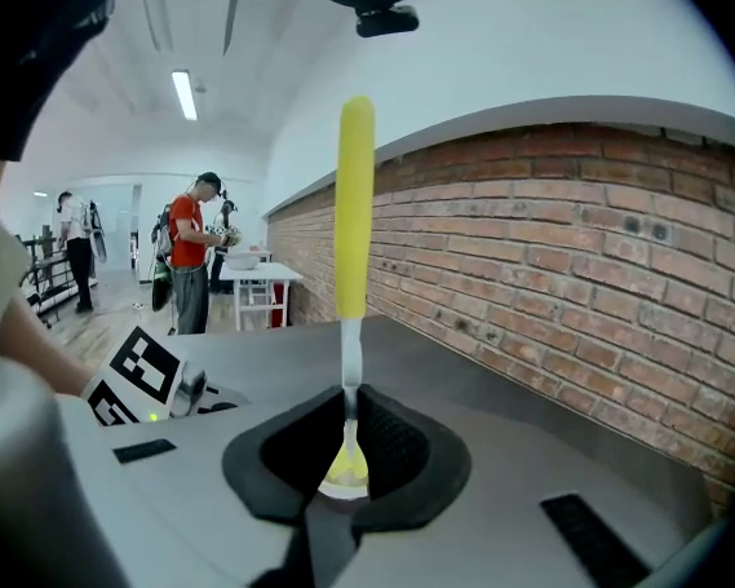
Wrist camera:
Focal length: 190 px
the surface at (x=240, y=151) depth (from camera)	257 centimeters
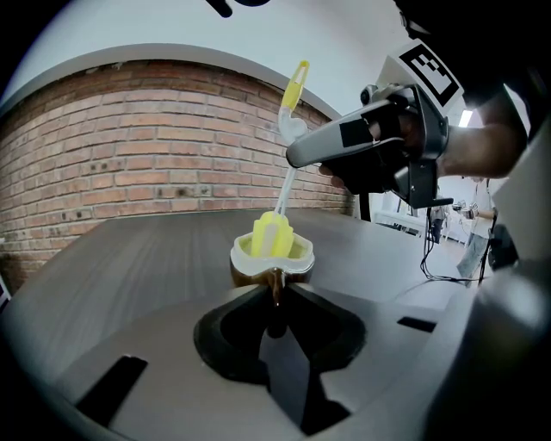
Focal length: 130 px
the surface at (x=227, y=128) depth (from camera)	48 centimeters
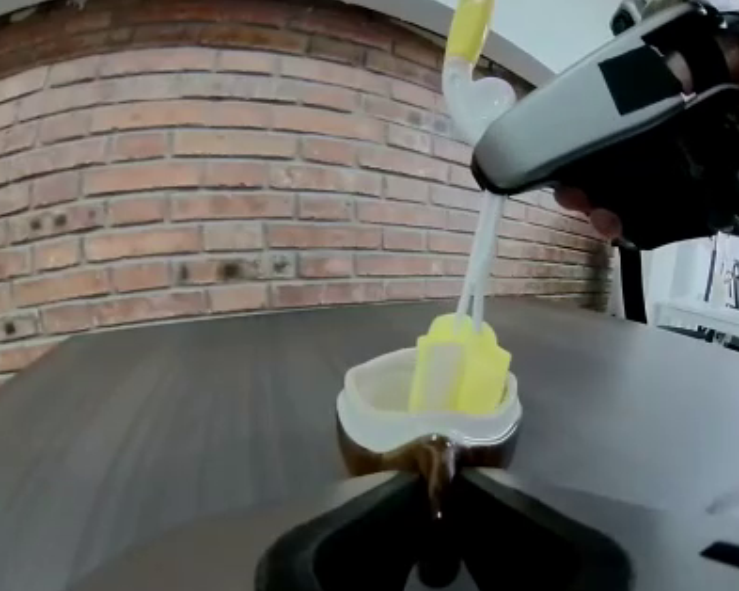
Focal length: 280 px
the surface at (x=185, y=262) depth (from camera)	50 centimeters
